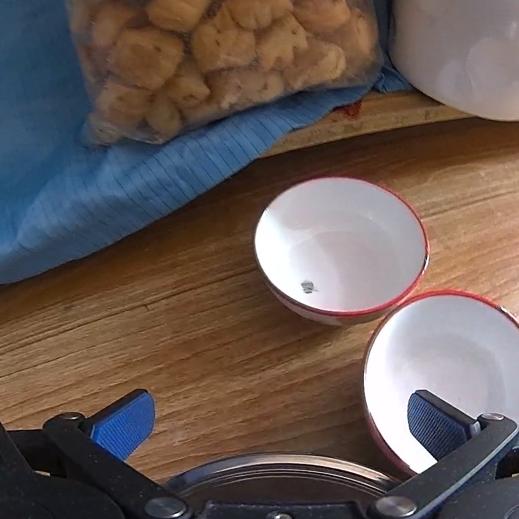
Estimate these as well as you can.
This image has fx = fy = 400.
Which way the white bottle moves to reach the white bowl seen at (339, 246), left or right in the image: left.
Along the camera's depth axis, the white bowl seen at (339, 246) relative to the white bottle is farther.
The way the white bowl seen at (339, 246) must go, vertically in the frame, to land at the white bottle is up.
